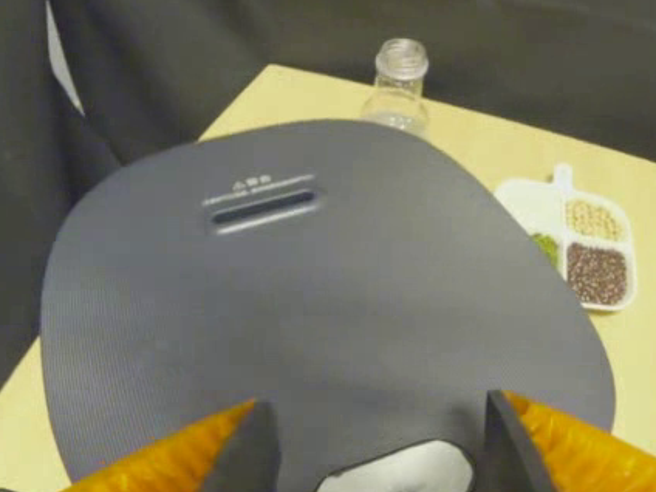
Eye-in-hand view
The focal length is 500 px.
the spot at pixel (70, 356) depth value: 20 cm
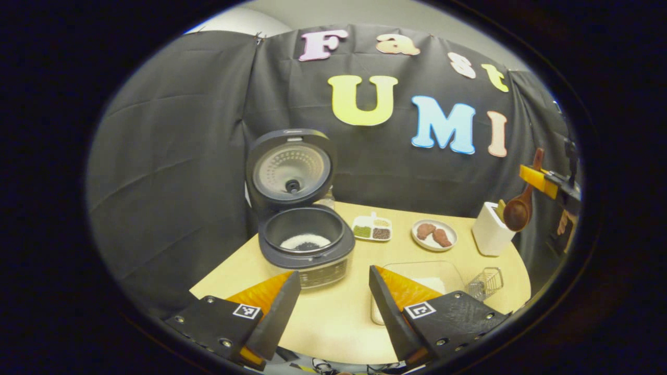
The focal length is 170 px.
the spot at pixel (382, 236) depth value: 61 cm
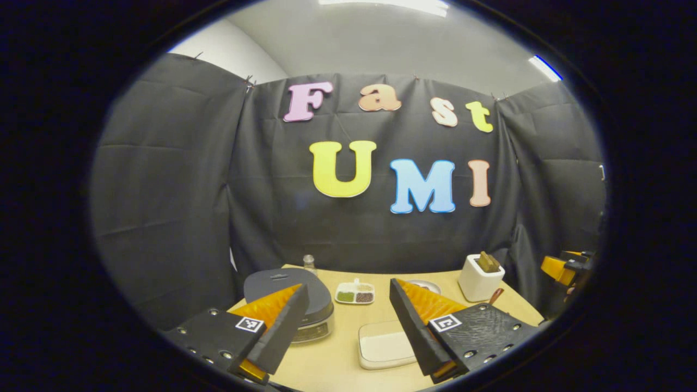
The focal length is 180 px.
the spot at pixel (340, 147) depth value: 90 cm
